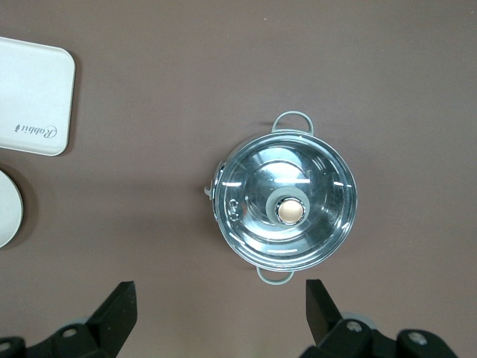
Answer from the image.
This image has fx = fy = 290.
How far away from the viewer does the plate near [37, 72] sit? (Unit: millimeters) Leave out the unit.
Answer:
582
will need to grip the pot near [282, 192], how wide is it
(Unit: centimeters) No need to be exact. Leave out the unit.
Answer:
24
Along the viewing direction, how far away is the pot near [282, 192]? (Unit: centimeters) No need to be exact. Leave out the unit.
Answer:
45
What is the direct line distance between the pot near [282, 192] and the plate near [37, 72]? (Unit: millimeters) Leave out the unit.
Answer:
550
